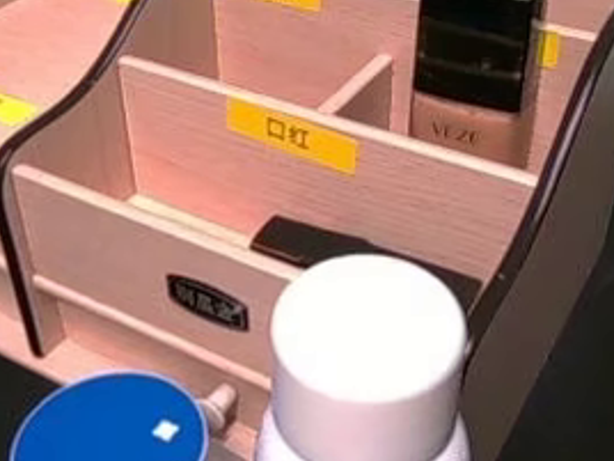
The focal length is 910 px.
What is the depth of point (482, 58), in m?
0.287
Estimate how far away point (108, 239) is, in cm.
28.6
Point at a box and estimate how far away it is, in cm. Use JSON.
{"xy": [131, 60], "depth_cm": 32.6}
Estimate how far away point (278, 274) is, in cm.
25.3
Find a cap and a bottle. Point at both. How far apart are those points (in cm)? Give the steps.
Cap: at (370, 336), depth ≈ 15.5 cm
Bottle: at (365, 443), depth ≈ 15.2 cm
Offset in the image plane ≈ 1.8 cm
Depth offset = 15.5 - 15.2 = 0.3 cm
Total distance = sqrt(offset in the image plane^2 + depth offset^2) = sqrt(1.8^2 + 0.3^2) = 1.8 cm
